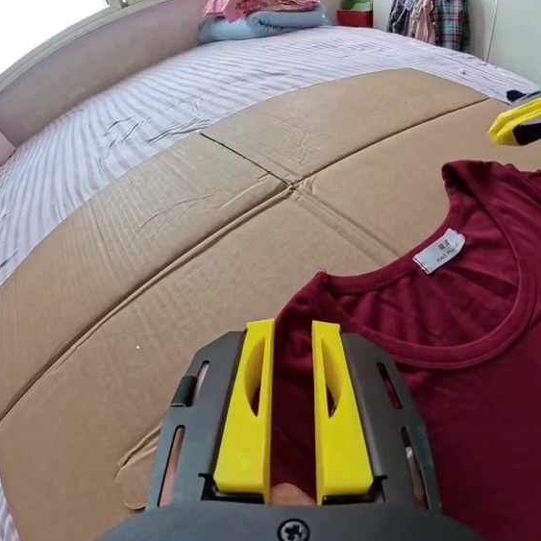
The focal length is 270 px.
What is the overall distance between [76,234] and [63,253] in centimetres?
4.0

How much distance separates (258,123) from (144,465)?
0.583 m

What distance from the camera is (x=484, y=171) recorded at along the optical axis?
32.5cm

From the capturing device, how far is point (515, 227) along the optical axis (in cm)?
26.8

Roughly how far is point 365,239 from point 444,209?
0.422 feet

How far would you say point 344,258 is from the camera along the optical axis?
29.0cm

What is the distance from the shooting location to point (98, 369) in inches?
10.23

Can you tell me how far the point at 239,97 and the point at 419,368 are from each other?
2.721ft

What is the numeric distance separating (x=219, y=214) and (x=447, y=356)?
1.038 ft

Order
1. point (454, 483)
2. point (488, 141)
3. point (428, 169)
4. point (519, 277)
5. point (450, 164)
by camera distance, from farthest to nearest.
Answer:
point (488, 141)
point (428, 169)
point (450, 164)
point (519, 277)
point (454, 483)

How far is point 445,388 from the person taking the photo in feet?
0.596

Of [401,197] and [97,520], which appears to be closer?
[97,520]

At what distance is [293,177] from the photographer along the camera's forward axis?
1.281ft

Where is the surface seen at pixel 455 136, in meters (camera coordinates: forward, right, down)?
(0.431, 0.353, -0.281)

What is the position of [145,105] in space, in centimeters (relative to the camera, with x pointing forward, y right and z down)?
(89.2, -47.2, -64.7)

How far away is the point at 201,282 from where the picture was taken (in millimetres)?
304

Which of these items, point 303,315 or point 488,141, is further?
point 488,141

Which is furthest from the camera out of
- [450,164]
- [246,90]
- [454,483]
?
[246,90]

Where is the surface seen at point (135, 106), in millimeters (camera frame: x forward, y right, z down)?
(925, -536, -678)

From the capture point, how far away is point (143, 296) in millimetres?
308

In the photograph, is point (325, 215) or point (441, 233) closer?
point (441, 233)

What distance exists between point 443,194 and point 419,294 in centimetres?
18.7

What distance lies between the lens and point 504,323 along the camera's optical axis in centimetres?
19.9
